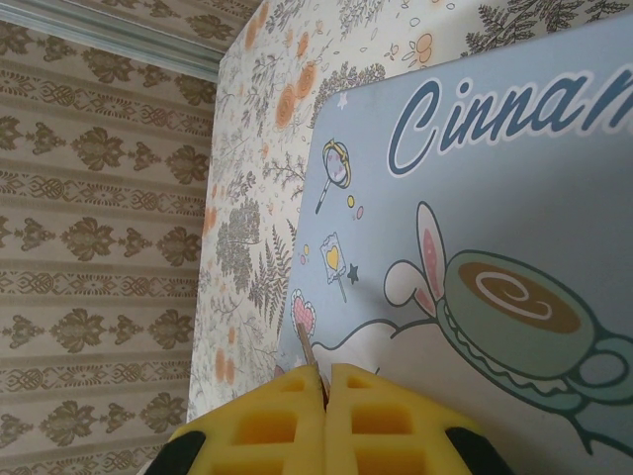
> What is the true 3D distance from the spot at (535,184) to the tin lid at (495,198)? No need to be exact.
8 millimetres.
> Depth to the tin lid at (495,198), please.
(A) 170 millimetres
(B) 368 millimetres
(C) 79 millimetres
C
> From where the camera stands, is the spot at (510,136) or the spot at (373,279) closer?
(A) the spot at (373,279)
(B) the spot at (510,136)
B
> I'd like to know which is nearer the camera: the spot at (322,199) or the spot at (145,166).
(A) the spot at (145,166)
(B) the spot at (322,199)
B
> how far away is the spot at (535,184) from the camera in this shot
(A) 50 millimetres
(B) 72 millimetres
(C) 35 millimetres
B
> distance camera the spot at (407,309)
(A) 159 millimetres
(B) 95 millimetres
B
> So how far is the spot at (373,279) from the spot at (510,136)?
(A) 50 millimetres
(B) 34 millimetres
A
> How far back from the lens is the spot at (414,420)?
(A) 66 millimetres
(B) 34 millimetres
A
